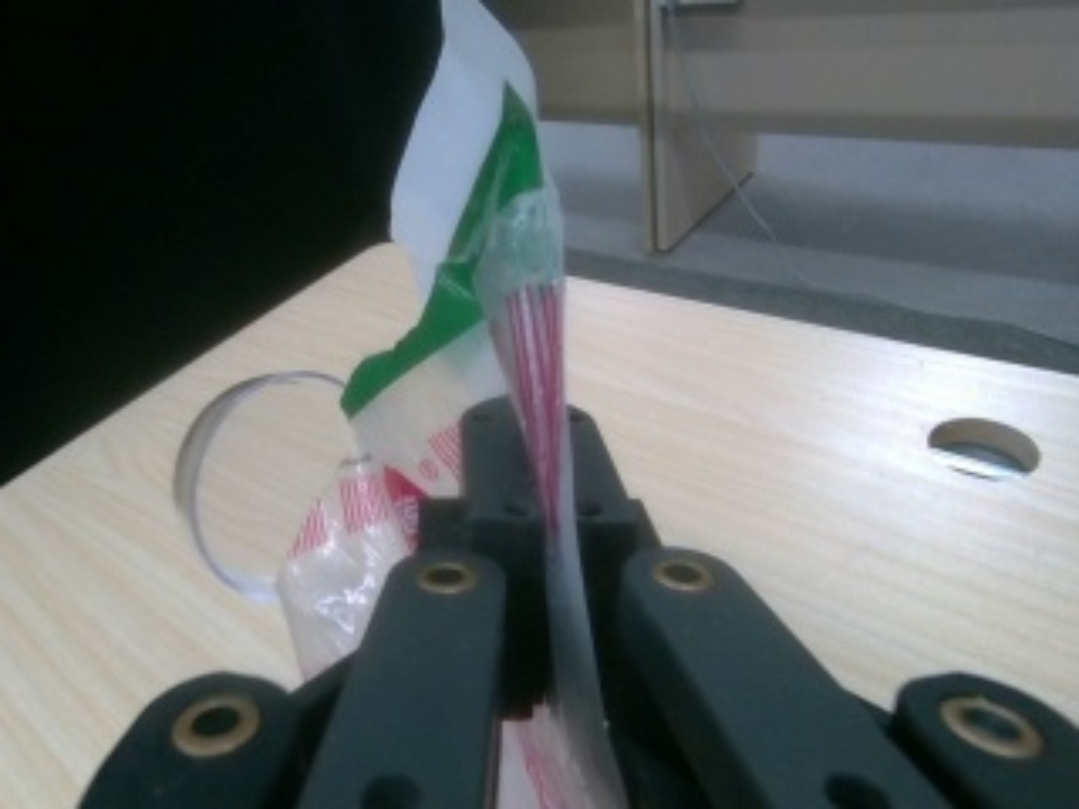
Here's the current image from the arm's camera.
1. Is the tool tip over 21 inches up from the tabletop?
No.
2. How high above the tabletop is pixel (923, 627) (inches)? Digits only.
0.0
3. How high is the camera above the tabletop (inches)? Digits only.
12.1
